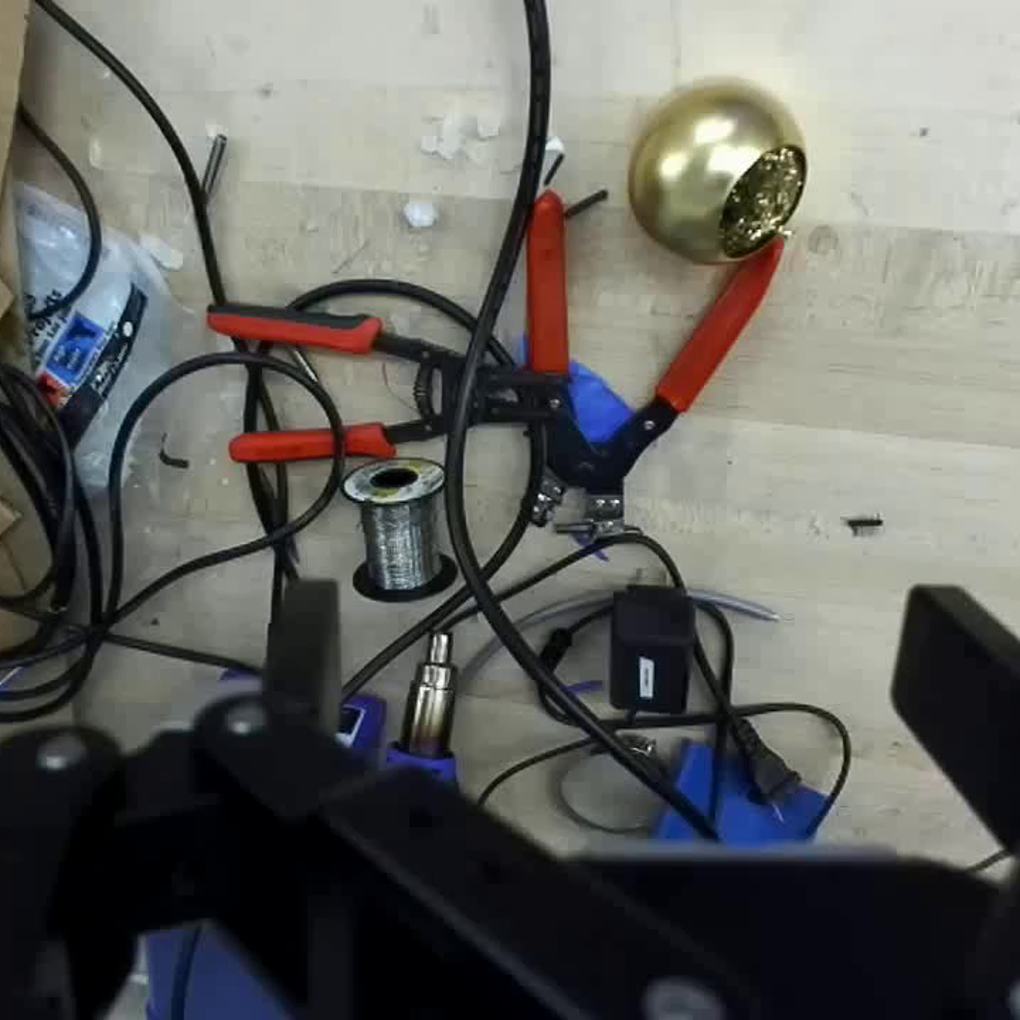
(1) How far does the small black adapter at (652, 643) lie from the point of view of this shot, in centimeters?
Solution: Close to 48.9 centimeters.
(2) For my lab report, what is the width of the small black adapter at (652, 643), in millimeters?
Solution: My estimate is 40 millimeters.
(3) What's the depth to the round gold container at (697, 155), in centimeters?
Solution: Around 37.9 centimeters.
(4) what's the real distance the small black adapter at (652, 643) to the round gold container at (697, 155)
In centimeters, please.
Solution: Close to 22.2 centimeters.
